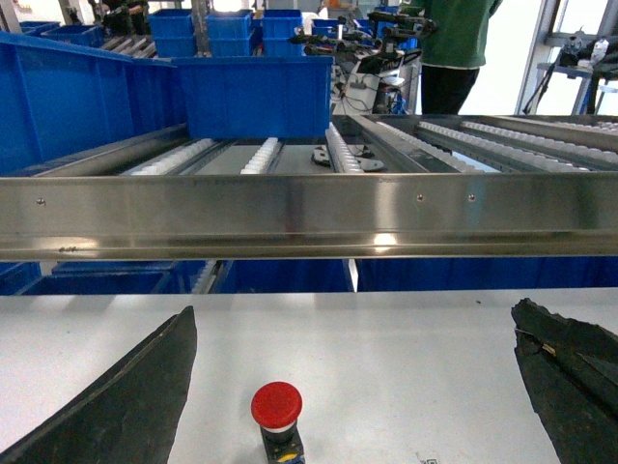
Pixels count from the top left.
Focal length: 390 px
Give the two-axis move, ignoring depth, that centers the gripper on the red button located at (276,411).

Slide 1.5 in left and 6.9 in down.

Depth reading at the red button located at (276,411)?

10.9 in.

